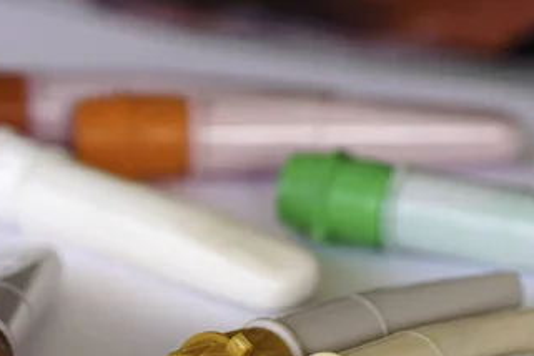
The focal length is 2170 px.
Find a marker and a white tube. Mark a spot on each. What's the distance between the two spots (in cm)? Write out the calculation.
Marker: at (275, 132), depth ≈ 41.8 cm
White tube: at (118, 220), depth ≈ 38.2 cm
Offset in the image plane ≈ 3.7 cm
Depth offset = 41.8 − 38.2 = 3.6 cm
Straight-line distance = √(offset in the image plane² + depth offset²) = √(3.7² + 3.6²) = 5.2 cm
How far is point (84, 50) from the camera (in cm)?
49.0
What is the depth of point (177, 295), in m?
0.375
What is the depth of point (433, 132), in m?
0.417
